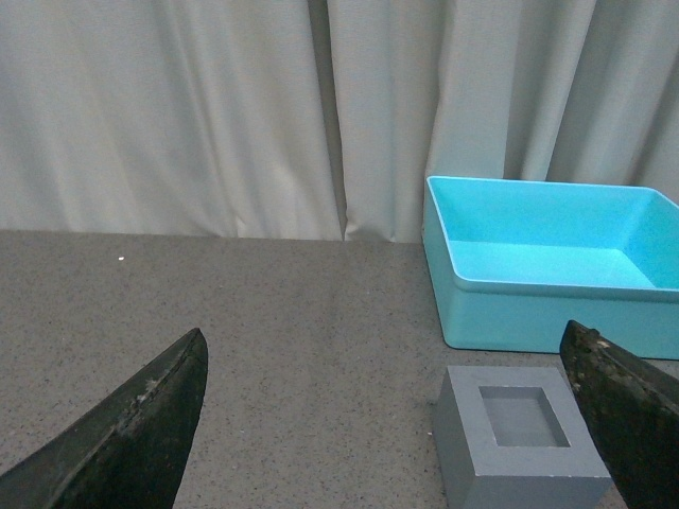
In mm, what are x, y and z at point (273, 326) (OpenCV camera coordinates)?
(-75, 75, 488)

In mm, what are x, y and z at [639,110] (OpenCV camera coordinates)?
(398, -199, 555)

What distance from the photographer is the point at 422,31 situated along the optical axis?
499mm

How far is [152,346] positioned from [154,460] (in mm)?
422

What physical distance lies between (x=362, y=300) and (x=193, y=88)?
34.5 centimetres

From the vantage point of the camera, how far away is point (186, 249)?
619mm

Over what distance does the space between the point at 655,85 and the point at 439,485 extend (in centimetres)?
55.7

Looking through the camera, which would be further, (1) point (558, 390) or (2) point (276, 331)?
(2) point (276, 331)

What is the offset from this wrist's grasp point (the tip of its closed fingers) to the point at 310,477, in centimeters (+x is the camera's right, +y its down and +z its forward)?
(-3.3, 15.7, 24.0)

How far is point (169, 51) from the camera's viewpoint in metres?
0.51

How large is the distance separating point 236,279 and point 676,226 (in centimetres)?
57.9

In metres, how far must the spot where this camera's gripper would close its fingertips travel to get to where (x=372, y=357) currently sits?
0.36

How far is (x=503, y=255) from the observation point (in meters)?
0.62

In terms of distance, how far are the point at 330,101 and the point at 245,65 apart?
11.3 centimetres

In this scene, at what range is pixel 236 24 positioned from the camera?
494 millimetres

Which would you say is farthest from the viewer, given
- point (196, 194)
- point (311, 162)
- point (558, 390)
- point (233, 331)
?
point (196, 194)

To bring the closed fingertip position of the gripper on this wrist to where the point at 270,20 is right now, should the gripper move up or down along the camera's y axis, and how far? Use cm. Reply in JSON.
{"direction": "up", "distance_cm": 29.5}

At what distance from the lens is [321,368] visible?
1.433 feet

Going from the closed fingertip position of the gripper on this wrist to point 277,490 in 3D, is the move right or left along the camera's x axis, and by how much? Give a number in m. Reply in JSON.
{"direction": "left", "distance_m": 0.059}

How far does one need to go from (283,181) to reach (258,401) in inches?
12.57

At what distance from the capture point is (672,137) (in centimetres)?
57.5

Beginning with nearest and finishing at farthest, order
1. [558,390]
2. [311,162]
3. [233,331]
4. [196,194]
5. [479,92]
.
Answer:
[558,390], [233,331], [479,92], [311,162], [196,194]

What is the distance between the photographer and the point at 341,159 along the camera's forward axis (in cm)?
58.3

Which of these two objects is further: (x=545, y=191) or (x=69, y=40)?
(x=545, y=191)

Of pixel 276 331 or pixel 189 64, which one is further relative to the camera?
pixel 189 64

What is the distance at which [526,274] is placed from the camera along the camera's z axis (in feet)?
1.91

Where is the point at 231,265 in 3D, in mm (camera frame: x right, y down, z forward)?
(-148, 6, 588)
